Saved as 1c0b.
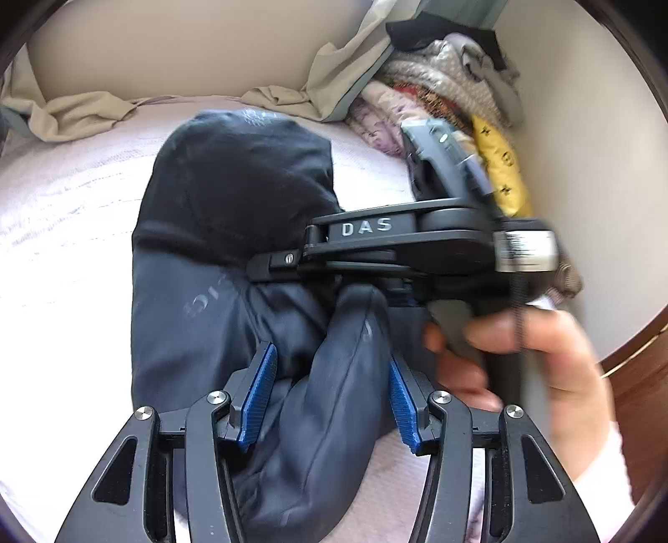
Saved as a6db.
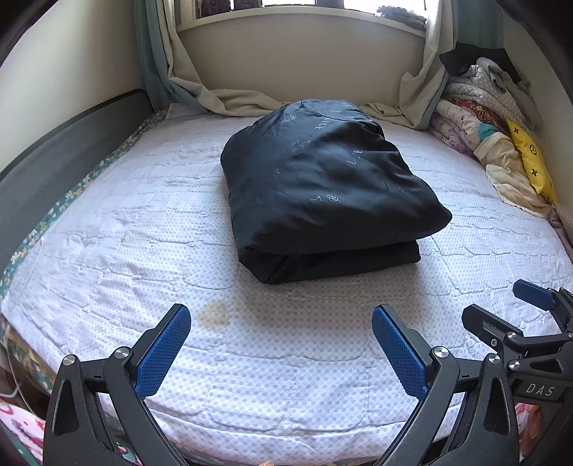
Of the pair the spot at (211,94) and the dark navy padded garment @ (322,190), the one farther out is the spot at (211,94).
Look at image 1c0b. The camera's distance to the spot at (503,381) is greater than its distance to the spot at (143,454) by 0.058m.
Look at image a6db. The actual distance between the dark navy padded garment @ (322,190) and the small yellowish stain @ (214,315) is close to 0.172m.
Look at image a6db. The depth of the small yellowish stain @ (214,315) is 0.225m.
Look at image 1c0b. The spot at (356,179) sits 0.504m from the camera.
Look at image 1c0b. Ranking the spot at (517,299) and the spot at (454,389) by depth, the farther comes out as the spot at (454,389).
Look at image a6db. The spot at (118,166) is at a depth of 0.613m.
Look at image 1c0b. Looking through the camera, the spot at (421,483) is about 0.202m away.
